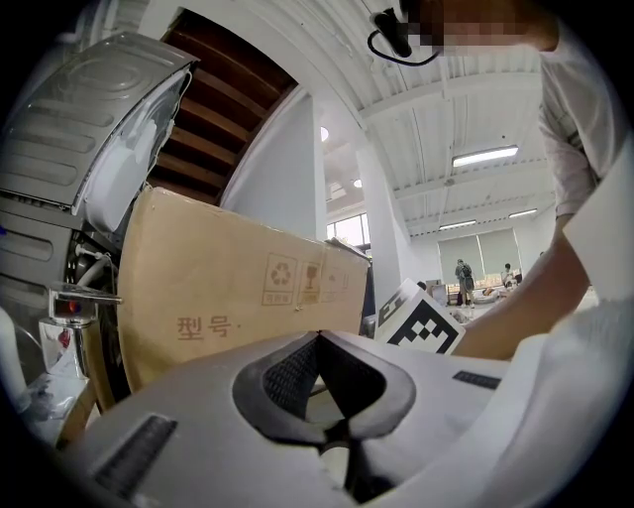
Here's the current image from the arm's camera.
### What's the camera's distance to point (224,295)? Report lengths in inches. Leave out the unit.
5.8

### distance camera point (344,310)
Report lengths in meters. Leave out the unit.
0.340

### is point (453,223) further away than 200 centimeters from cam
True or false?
true

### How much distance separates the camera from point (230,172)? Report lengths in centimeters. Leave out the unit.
138.2

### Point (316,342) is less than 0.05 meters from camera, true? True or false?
false

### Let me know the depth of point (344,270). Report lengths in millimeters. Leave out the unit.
337

